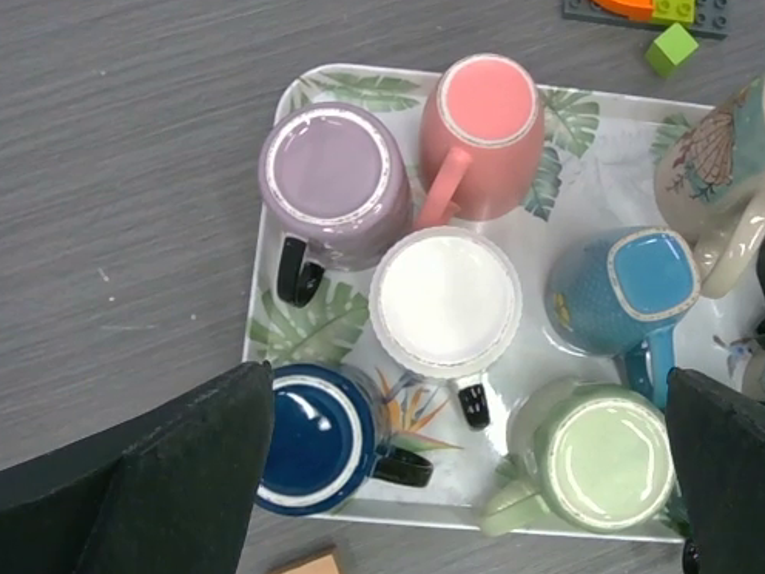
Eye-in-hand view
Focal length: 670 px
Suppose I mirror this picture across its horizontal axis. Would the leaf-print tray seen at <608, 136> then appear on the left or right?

Right

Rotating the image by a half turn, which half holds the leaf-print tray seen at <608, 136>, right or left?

Left

